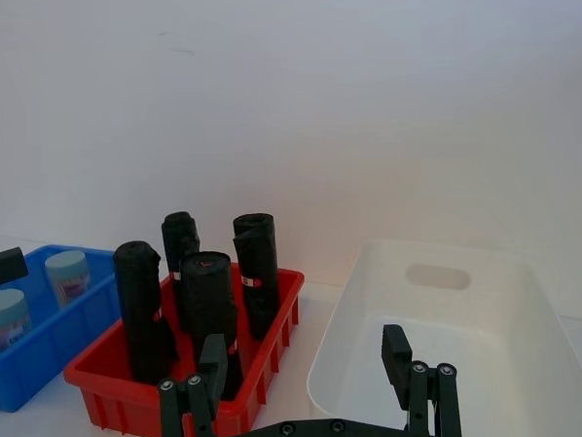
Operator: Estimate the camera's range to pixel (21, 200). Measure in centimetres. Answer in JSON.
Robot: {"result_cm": 75.3}
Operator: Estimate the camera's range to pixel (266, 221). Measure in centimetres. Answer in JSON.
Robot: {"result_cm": 43.6}
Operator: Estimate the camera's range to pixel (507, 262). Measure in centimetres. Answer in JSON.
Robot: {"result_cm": 45.1}
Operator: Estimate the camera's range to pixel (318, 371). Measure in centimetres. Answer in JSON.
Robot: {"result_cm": 30.2}
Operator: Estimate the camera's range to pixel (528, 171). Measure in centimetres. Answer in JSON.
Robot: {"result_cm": 47.6}
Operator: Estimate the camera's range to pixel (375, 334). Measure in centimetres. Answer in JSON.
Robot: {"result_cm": 49.2}
